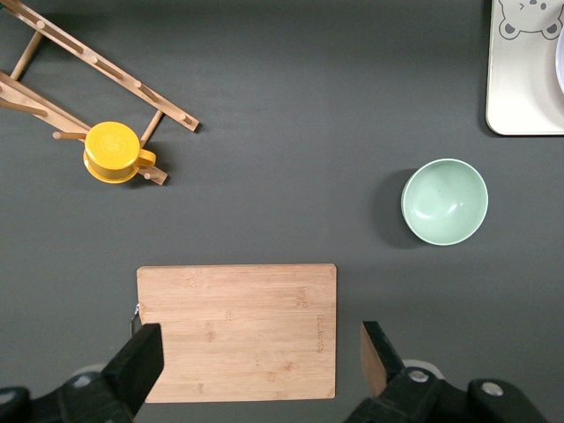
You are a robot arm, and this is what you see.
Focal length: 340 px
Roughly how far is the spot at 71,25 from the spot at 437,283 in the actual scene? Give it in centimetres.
74.0 cm
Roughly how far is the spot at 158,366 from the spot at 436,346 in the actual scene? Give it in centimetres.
59.2 cm
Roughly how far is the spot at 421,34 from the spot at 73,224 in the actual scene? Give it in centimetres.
65.7 cm
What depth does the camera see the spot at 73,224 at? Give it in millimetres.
567 mm
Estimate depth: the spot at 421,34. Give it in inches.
21.9 in
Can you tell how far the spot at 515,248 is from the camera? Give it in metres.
0.596 m
